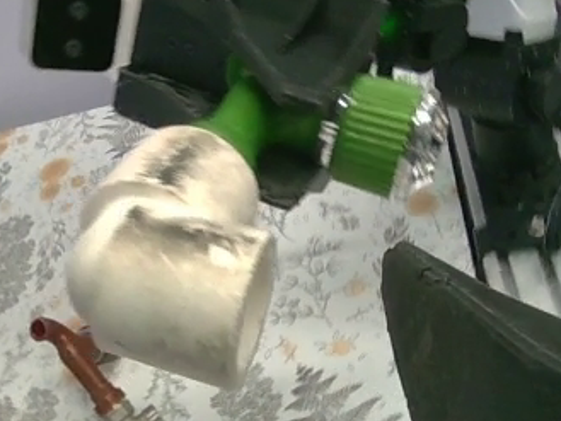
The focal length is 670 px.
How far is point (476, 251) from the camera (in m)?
0.55
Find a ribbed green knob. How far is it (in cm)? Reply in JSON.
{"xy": [381, 109], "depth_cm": 20.3}
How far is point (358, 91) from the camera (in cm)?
20.8
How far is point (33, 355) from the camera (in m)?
0.64
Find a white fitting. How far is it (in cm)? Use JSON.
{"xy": [173, 265], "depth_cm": 12.7}
